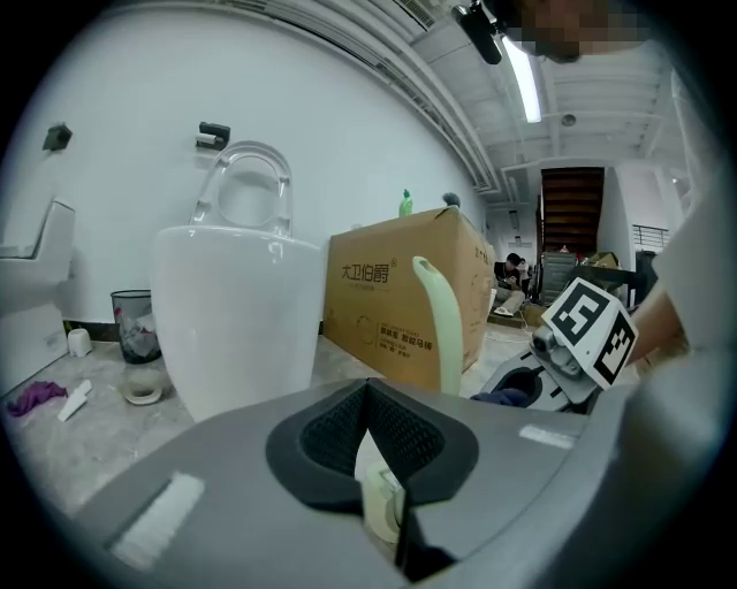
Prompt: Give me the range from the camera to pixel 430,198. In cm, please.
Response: 179.3

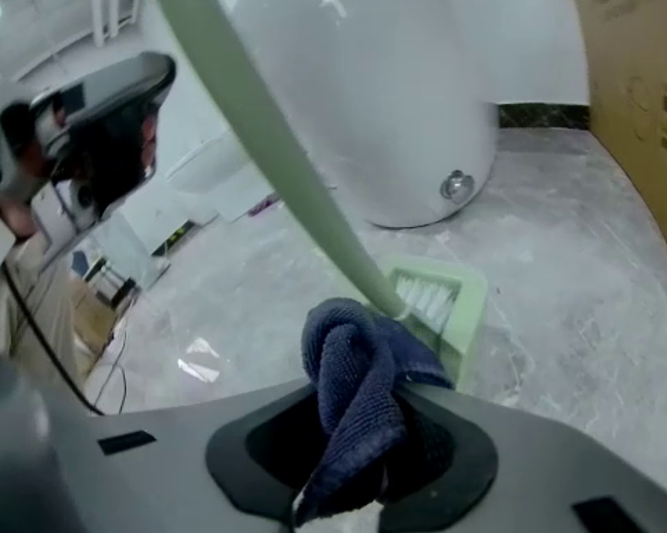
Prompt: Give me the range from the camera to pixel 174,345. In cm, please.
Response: 44.9

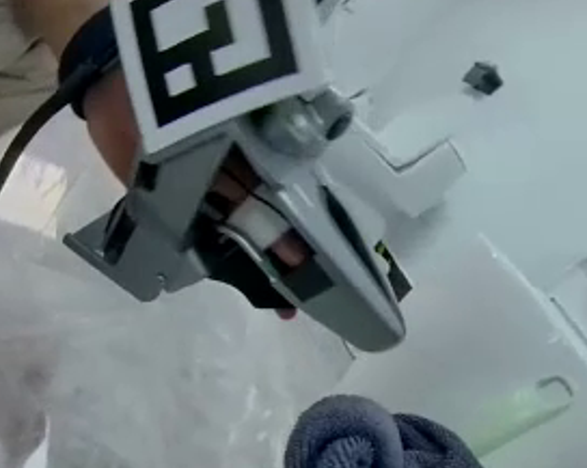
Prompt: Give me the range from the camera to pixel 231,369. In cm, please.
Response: 52.2

